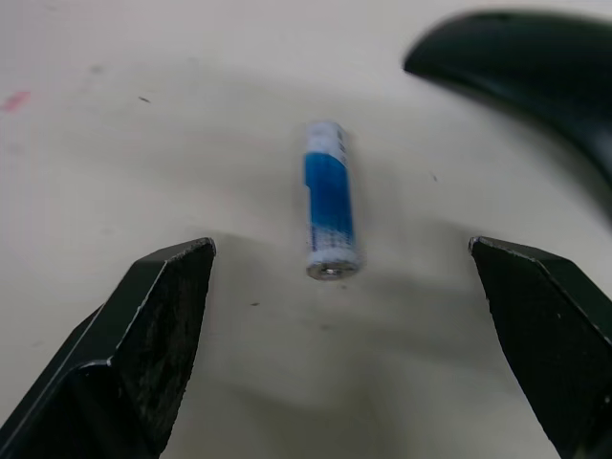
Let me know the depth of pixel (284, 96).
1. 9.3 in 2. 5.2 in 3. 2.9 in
2
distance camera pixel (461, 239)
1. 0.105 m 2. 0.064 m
1
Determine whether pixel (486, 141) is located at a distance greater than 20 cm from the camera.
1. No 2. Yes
1
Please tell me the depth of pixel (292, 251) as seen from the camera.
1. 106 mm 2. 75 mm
1
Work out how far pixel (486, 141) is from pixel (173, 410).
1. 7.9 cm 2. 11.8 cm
2
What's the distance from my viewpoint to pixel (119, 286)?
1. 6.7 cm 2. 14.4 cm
1
